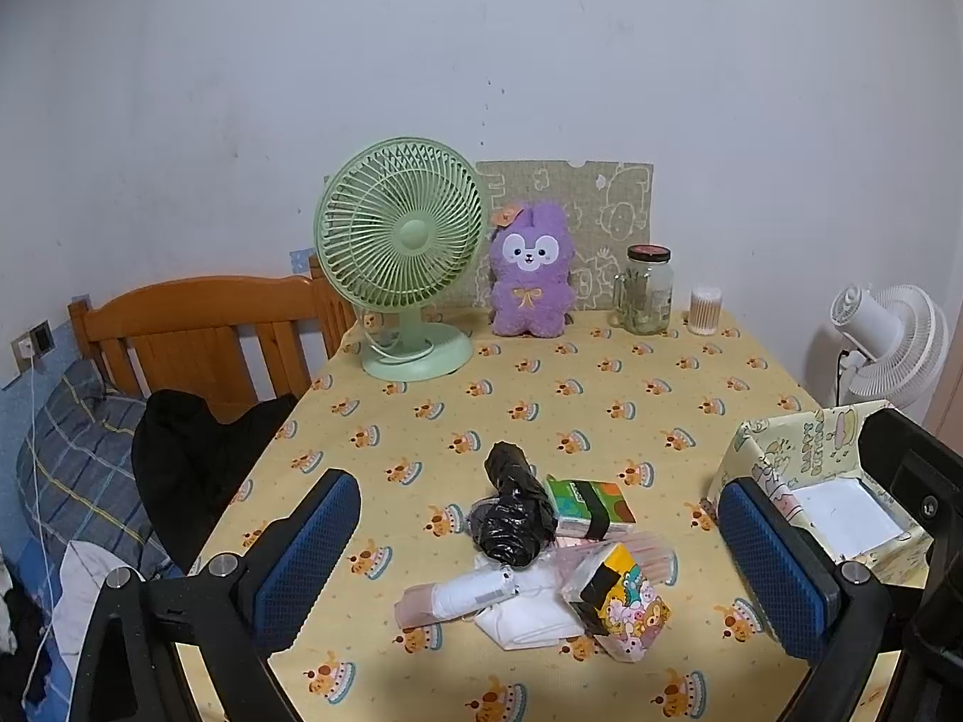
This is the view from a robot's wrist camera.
1. If the green desk fan @ (x=400, y=217) were pushed to the purple plush toy @ (x=530, y=251), would it move closer to the viewer or farther from the viewer?
farther
2. With an aperture of 220 mm, is the gripper too narrow for the purple plush toy @ (x=530, y=251)? True or false?
false
